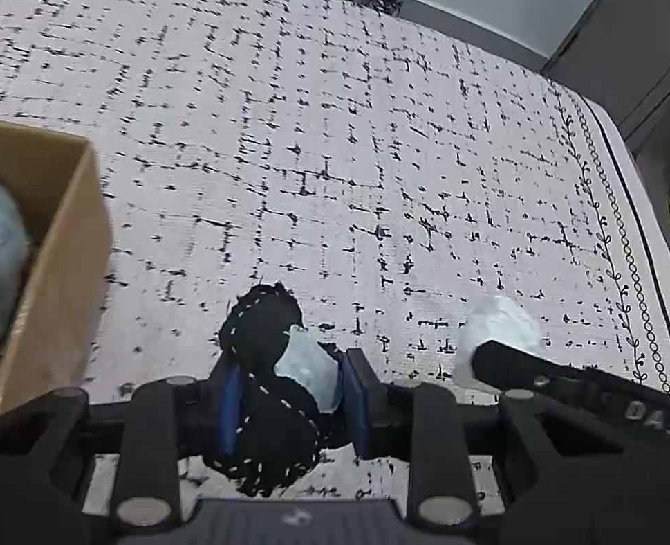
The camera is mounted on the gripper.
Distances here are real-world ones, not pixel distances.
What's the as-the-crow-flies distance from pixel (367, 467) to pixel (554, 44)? 163.3 centimeters
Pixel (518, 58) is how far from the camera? 148.8 centimeters
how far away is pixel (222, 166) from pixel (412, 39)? 28.8 centimeters
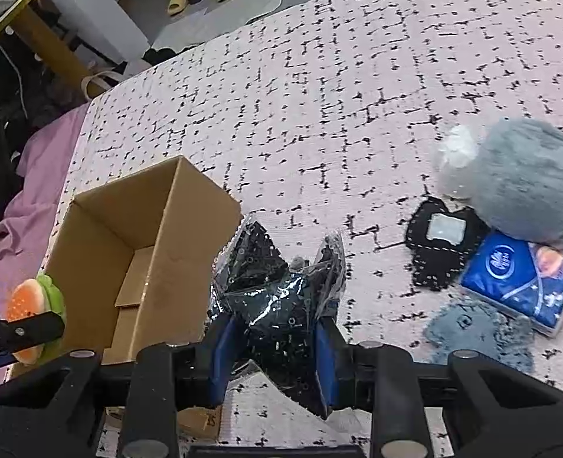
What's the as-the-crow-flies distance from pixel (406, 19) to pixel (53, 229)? 56.7 centimeters
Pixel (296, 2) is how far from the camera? 149.1 centimeters
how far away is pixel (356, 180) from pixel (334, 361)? 28.2 centimeters
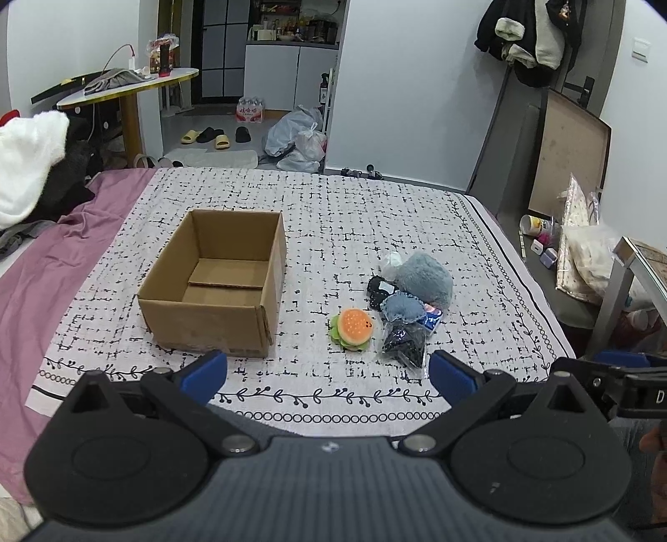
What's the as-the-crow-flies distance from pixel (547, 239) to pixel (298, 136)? 138.7 centimeters
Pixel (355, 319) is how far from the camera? 39.8 centimeters
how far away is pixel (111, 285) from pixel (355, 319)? 40.3 centimeters
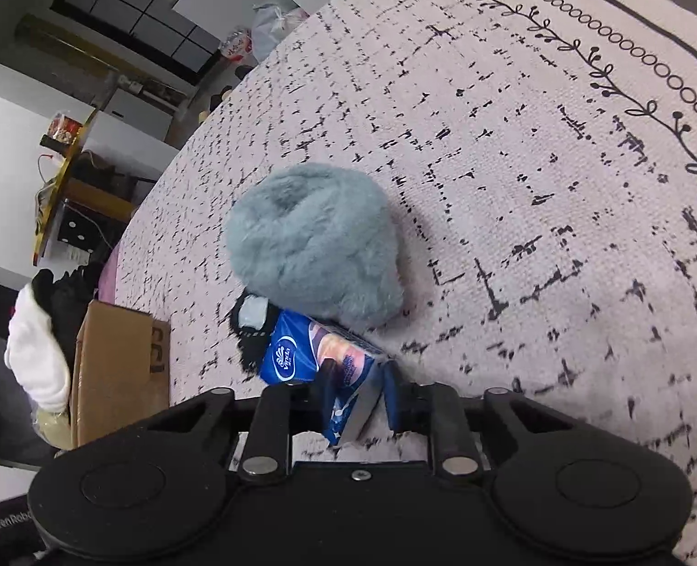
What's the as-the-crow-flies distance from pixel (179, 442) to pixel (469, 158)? 18.0 centimeters
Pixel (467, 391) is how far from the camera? 13.5 centimeters
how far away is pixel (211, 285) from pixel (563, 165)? 29.3 centimeters
